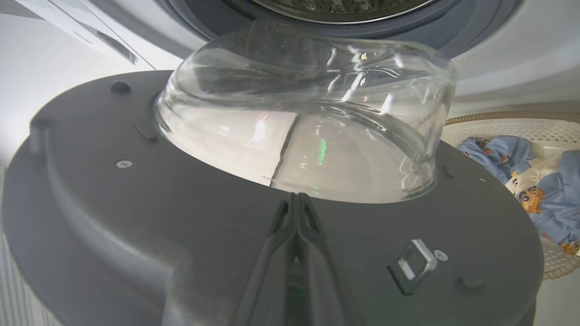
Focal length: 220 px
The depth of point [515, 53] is 21.1 cm.
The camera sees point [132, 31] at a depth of 25.6 cm.
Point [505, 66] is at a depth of 23.7 cm.
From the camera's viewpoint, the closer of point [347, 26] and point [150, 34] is point [150, 34].
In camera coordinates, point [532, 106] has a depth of 30.6 cm.
